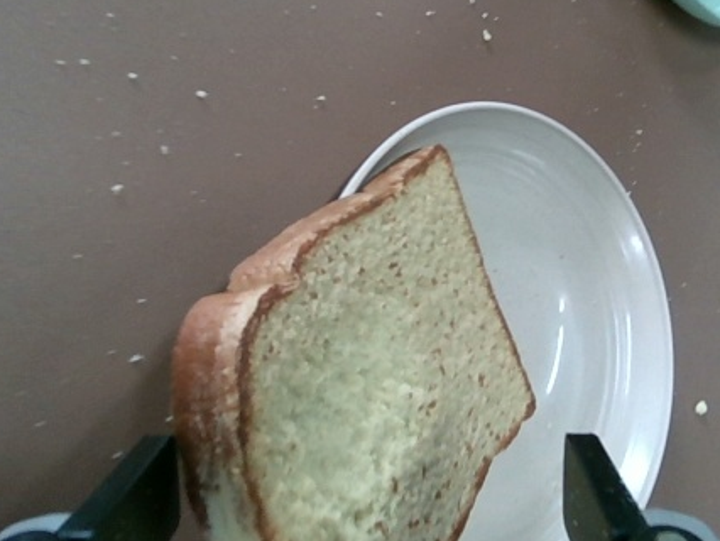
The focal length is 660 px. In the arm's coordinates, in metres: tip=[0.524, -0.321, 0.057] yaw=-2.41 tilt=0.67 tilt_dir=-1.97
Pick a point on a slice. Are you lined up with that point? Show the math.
Slice: at (350, 386)
Where the gripper would land if lowered vertically: (339, 438)
Offset right in the image ≈ 0.005 m
Offset up in the image ≈ 0.013 m
Image right, in the arm's axes = (cos(yaw), sin(yaw)) = (cos(-2.41), sin(-2.41)) = (-0.744, -0.668)
Image up, in the arm's axes = (-sin(yaw), cos(yaw)) = (0.668, -0.744)
Move = offset right × image right + offset up × image up = 0.005 × (-0.744, -0.668) + 0.013 × (0.668, -0.744) = (0.005, -0.013) m
Goal = tip + move = (0.524, -0.321) + (0.005, -0.013) = (0.529, -0.334) m
Length of the move = √(0.005² + (-0.013)²) = 0.014 m
Lined up (within 0.02 m)? 0.014 < 0.02, so yes
